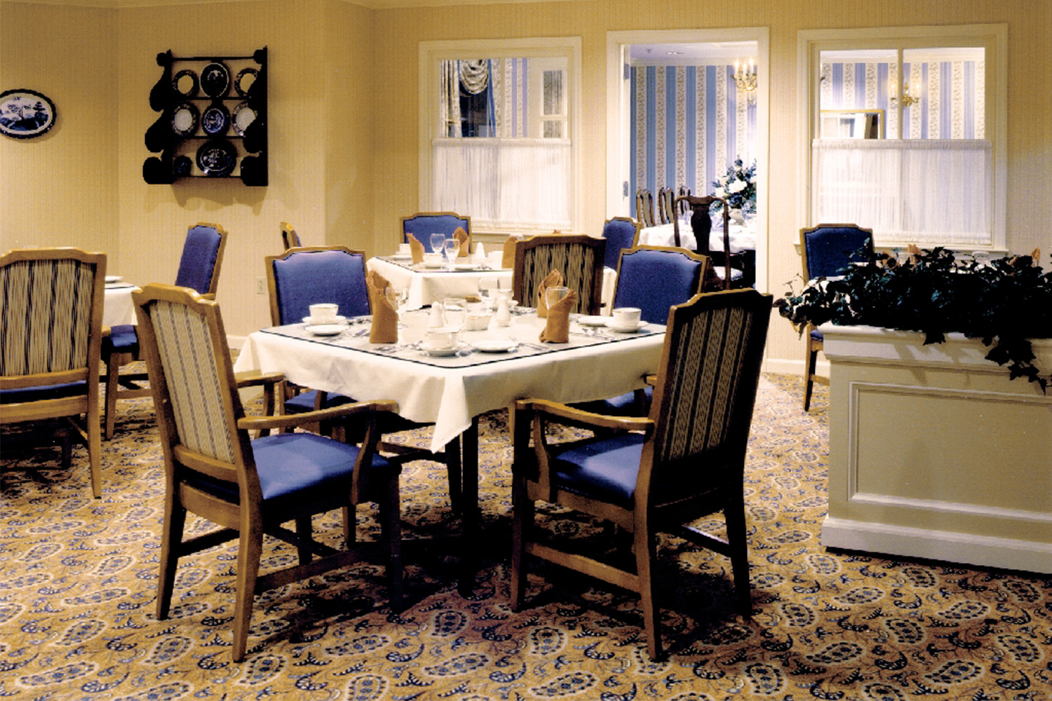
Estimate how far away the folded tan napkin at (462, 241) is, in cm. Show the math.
Edge pixels: (458, 227), (466, 257)
Actual size ≈ 17.8 cm
Size in the image = √((466 - 458)² + (257 - 227)²) = 31 px
Focal length ≈ 1080 px
Depth = focal length · actual size / size in the image = 1080 · 17.8 / 31 = 620.1 cm
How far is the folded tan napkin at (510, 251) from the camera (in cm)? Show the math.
Edge pixels: (511, 234), (507, 268)
Actual size ≈ 18.6 cm
Size in the image = √((511 - 507)² + (268 - 234)²) = 34 px
Depth = focal length · actual size / size in the image = 1080 · 18.6 / 34 = 590.8 cm
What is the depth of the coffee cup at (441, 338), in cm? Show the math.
Edge pixels: (426, 336), (457, 336)
Actual size ≈ 9.0 cm
Size in the image = 457 - 426 = 31 px
Depth = focal length · actual size / size in the image = 1080 · 9.0 / 31 = 313.5 cm
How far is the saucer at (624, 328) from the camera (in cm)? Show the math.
Edge pixels: (606, 322), (646, 326)
Actual size ≈ 13.5 cm
Size in the image = √((646 - 606)² + (326 - 322)²) = 40 px
Depth = focal length · actual size / size in the image = 1080 · 13.5 / 40 = 364.5 cm
